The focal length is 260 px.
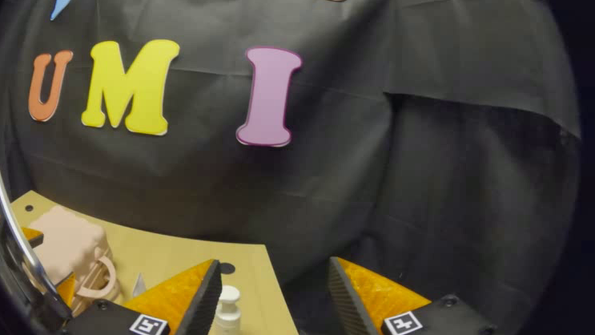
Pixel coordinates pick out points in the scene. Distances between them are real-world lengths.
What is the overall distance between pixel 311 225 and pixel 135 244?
0.594 m

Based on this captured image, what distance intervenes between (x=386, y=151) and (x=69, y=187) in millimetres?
1123

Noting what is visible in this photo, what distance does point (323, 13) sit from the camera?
73.3 centimetres

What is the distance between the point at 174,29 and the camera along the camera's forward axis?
2.078 feet

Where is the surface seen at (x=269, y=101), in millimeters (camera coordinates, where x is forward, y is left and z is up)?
(754, 80, 223)

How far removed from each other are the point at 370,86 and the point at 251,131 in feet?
1.473

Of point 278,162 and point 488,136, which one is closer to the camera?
point 488,136

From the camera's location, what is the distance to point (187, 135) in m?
0.725

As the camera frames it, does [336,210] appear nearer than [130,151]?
No

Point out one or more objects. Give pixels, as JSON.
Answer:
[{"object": "suitcase", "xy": [70, 244]}, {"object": "pump bottle", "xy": [227, 316]}]

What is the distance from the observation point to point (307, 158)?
845 millimetres

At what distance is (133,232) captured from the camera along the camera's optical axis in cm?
72.3

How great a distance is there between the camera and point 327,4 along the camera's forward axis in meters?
0.731

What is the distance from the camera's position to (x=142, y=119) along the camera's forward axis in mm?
678

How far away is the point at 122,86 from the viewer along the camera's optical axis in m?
0.633

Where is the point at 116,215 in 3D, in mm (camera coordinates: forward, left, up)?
(710, 596, -184)

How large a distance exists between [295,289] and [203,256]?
44.8cm

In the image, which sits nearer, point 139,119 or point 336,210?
point 139,119
